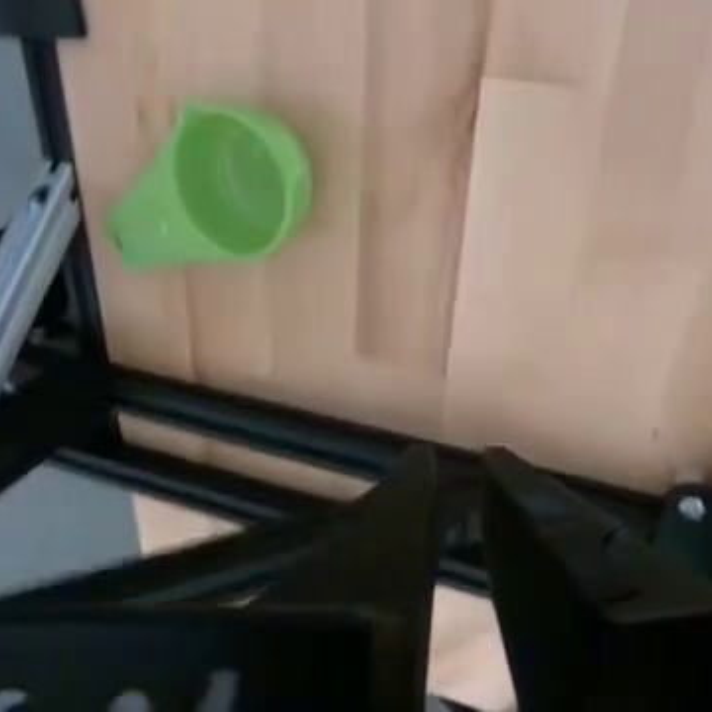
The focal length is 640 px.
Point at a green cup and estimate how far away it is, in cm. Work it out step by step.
Pixel: (216, 204)
Edges: (202, 104), (214, 260)
Apparent size = sqrt((214 - 202)**2 + (260 - 104)**2) = 156 px
Physical size ~ 6.3 cm
Distance from the camera = focal length * physical size / apparent size = 640 * 6.3 / 156 = 25.8 cm
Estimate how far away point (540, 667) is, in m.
0.08
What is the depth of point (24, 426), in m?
0.31
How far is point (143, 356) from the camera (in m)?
0.35
